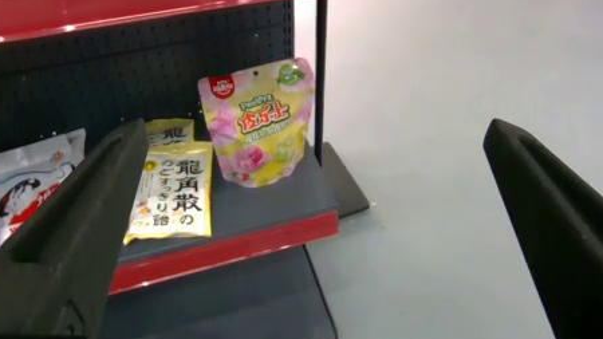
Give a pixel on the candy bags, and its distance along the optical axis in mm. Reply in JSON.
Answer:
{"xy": [253, 122], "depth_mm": 671}

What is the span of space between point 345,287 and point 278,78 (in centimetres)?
77.4

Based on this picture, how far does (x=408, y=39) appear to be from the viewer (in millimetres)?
2109

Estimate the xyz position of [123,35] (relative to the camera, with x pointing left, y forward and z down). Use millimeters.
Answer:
(300, 733, -227)

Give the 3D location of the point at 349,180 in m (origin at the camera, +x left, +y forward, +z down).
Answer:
(-0.155, 1.452, 0.034)

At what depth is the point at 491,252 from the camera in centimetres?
135.4

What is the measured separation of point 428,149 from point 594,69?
996mm

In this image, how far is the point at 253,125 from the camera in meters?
0.674

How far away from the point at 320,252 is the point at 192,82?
2.254ft

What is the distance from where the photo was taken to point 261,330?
40.16 inches

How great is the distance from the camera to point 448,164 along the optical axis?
160.1cm

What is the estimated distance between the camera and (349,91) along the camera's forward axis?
6.074 ft

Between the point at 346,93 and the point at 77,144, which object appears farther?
the point at 346,93

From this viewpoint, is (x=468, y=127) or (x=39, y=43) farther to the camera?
(x=468, y=127)

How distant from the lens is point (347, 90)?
1858mm

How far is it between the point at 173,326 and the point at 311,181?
1.691 feet

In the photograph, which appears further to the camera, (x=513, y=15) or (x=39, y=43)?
(x=513, y=15)

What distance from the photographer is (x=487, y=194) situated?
1.509m
